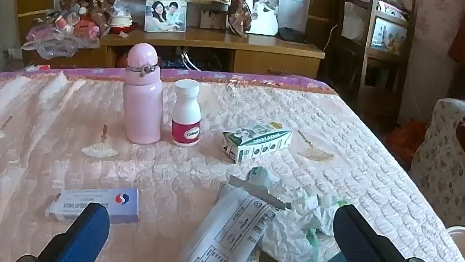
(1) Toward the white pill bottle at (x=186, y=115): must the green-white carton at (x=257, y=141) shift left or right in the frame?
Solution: Left
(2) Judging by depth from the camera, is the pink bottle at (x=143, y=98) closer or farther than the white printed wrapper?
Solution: Farther
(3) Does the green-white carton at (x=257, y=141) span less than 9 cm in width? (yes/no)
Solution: Yes
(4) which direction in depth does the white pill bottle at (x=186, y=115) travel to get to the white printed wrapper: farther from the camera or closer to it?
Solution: Closer
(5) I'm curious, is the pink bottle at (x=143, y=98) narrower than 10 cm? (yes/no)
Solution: Yes
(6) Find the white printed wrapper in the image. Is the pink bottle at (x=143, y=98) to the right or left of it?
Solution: Left
